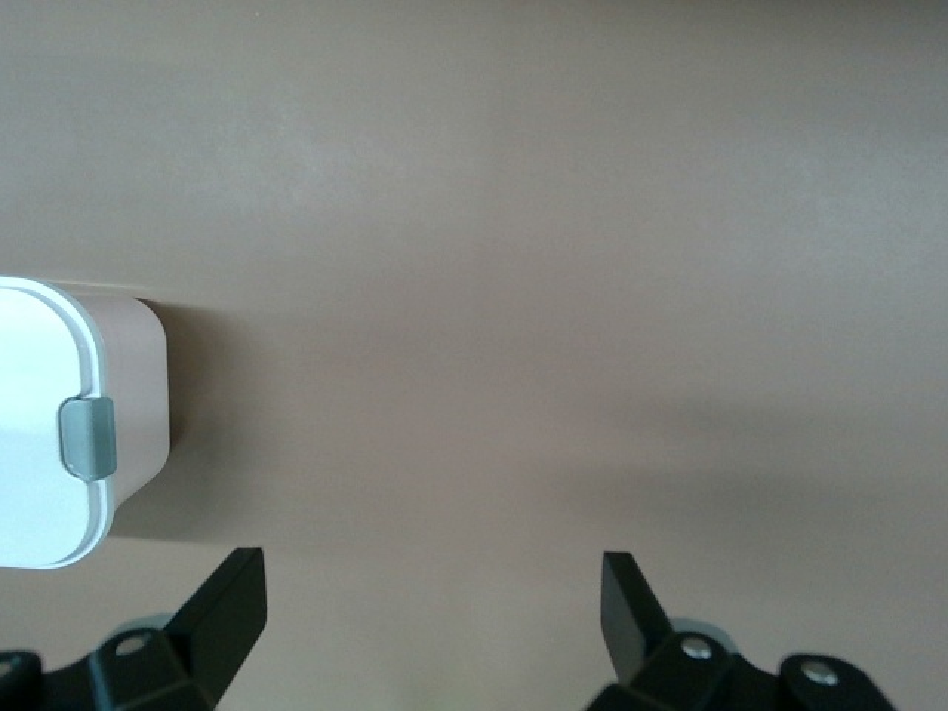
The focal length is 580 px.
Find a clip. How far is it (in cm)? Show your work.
Pixel: (86, 440)
Endpoints: (84, 397), (89, 482)
Size in pixels = sqrt((89 - 84)^2 + (482 - 397)^2) = 85 px
Actual size: about 6.7 cm
Distance = focal length * actual size / size in pixels = 580 * 6.7 / 85 = 45.7 cm
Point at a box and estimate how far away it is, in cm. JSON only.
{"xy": [43, 431], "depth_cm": 43.7}
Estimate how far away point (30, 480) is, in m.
0.444
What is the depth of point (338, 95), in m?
0.530
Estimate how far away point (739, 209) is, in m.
0.530
